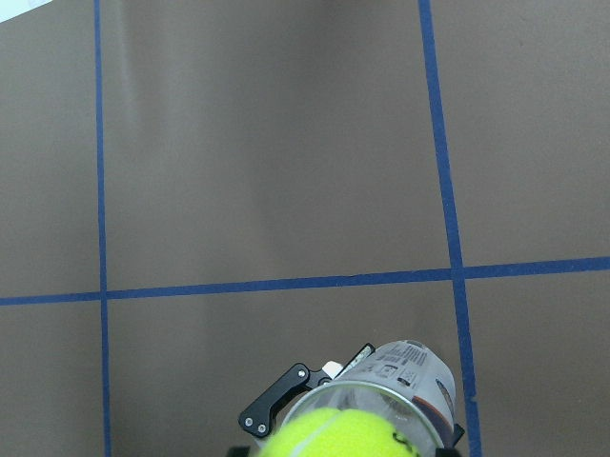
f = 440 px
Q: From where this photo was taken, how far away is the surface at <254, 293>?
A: 17.5 in.
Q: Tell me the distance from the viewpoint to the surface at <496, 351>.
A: 14.1 in.
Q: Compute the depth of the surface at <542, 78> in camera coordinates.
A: 14.1 in.
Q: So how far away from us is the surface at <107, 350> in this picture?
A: 20.2 in.
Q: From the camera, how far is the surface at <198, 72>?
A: 19.2 in.
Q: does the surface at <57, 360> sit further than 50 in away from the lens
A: No.
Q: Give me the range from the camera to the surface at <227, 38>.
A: 18.8 in.
